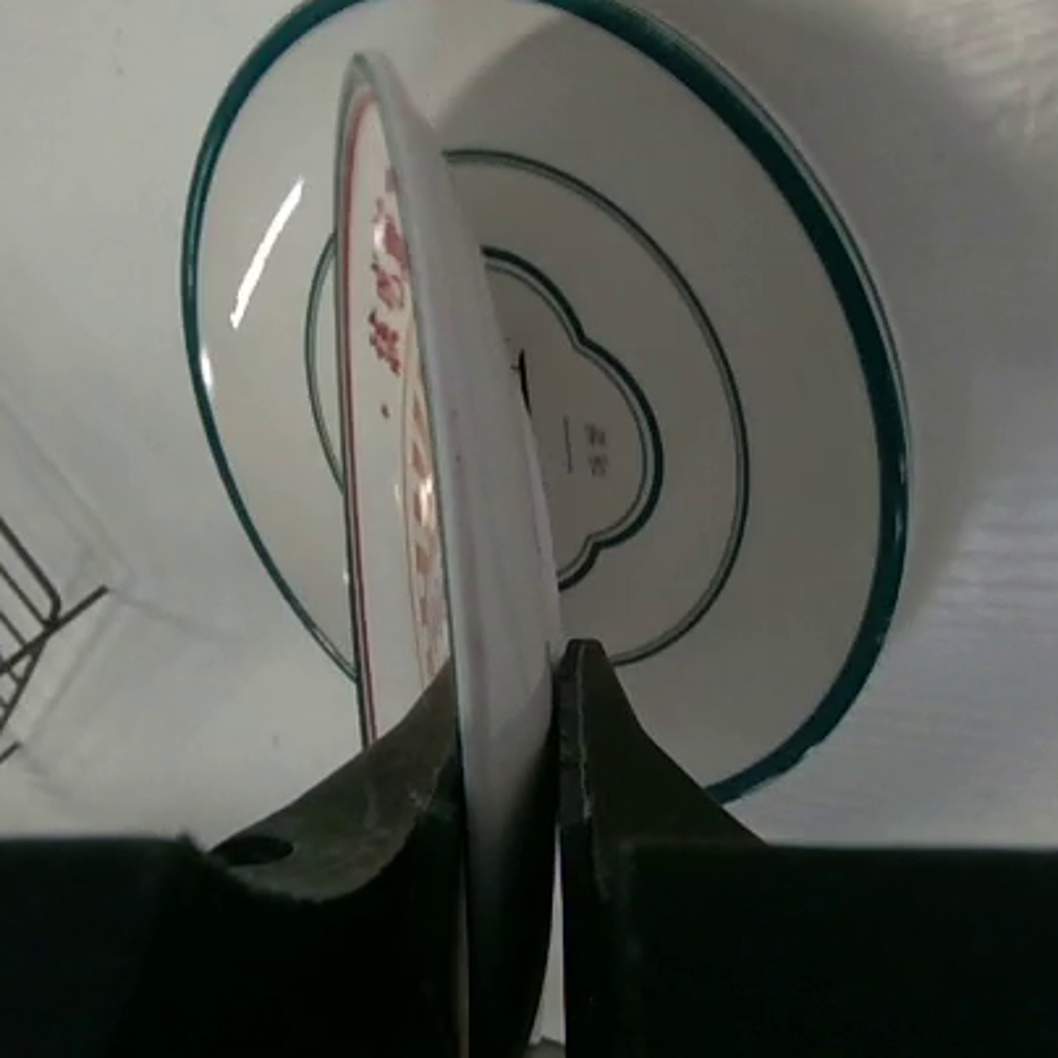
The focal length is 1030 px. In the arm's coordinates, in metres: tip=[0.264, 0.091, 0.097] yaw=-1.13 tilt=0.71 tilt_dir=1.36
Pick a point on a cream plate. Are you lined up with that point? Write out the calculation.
Cream plate: pixel (700, 360)
Where the gripper would land if lowered straight down: (722, 508)
Offset right in the image ≈ -0.006 m
Offset up in the image ≈ 0.028 m
Image right, in the arm's axes = (cos(yaw), sin(yaw)) = (cos(-1.13), sin(-1.13)) = (0.427, -0.904)
Image up, in the arm's axes = (-sin(yaw), cos(yaw)) = (0.904, 0.427)
Move = offset right * image right + offset up * image up = -0.006 * (0.427, -0.904) + 0.028 * (0.904, 0.427) = (0.023, 0.017) m
Target = tip + move = (0.264, 0.091) + (0.023, 0.017) = (0.287, 0.108) m
Length of the move = sqrt(0.023^2 + 0.017^2) = 0.029 m
Lined up (within 0.02 m)? 0.029 >= 0.02, so no
